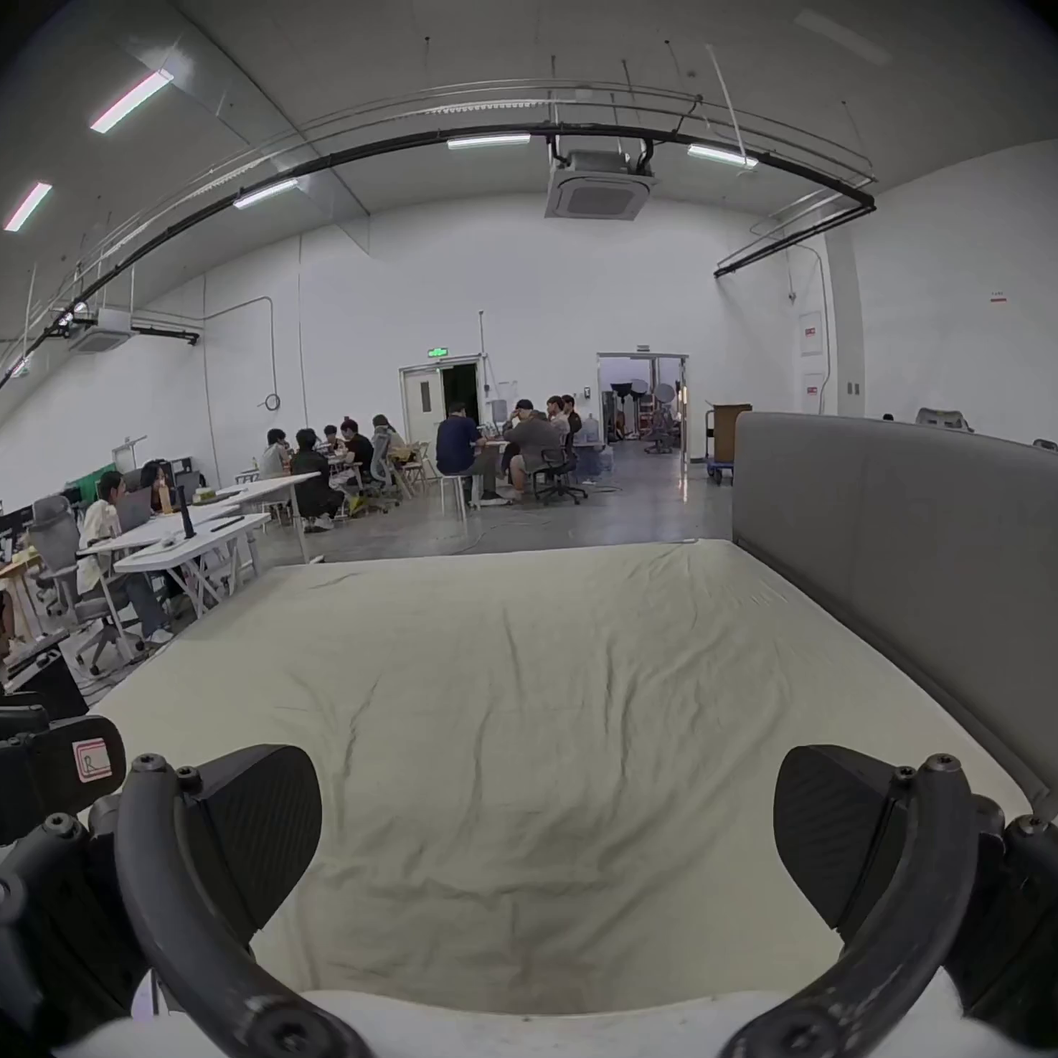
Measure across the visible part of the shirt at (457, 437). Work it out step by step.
Physical span: about 60.6 cm
Opposite edges: (456, 472), (459, 415)
Span in the image = sqrt((459 - 456)^2 + (472 - 415)^2) = 57 px
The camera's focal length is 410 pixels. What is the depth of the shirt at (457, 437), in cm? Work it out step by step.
Depth = focal length * physical span / span in the image = 410 * 60.6 / 57 = 435.9 cm
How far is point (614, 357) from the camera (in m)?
6.793
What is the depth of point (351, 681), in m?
0.799
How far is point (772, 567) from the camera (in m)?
1.233
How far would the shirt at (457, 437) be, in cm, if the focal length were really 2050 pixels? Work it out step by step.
Depth = focal length * physical span / span in the image = 2050 * 60.6 / 57 = 2179.5 cm
